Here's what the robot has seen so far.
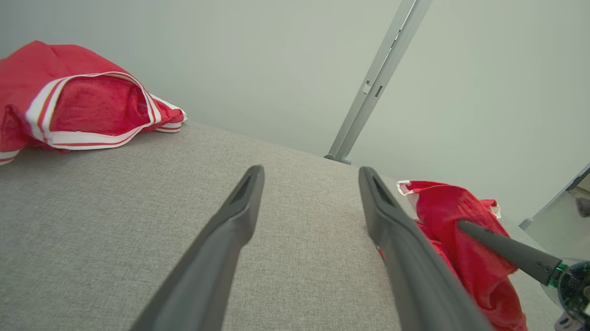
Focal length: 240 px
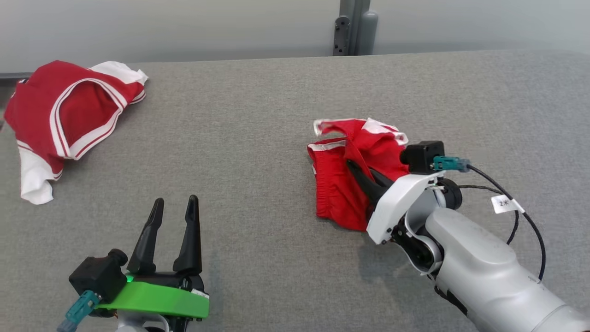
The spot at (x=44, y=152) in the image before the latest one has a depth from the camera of 25 centimetres.
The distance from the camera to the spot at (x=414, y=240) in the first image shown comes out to 7 centimetres.
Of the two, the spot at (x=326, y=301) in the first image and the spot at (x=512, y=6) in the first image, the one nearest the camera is the spot at (x=326, y=301) in the first image.
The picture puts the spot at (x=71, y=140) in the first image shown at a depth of 25 centimetres.
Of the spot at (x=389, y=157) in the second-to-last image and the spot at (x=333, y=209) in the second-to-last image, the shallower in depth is the spot at (x=333, y=209) in the second-to-last image.
